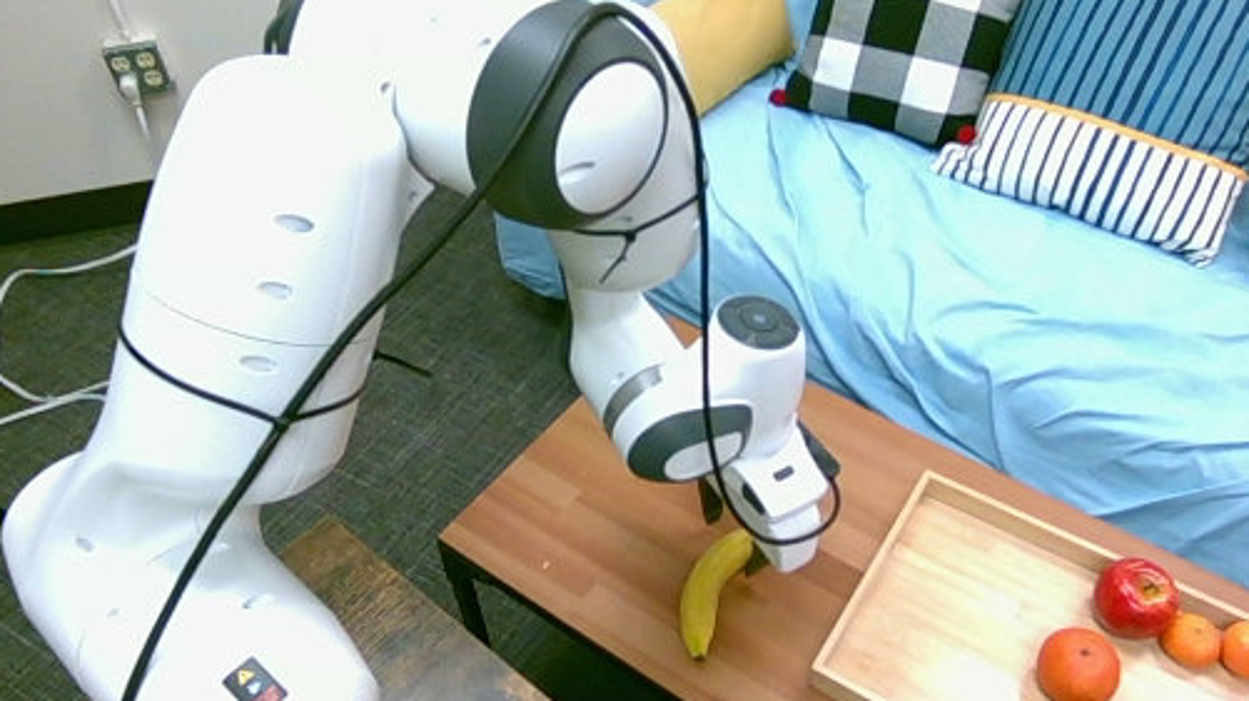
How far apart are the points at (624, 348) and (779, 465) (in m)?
0.184
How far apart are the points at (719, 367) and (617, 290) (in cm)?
18.5
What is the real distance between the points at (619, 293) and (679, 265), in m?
0.050
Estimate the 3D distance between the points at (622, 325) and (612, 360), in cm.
3.1
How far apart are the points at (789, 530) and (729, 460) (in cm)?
12.6
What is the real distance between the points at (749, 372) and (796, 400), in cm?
7.5
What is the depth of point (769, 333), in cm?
81.5
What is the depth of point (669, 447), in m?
0.800
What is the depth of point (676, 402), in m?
0.809
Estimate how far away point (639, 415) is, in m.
0.819
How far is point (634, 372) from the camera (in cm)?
83.4
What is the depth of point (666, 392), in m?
0.816
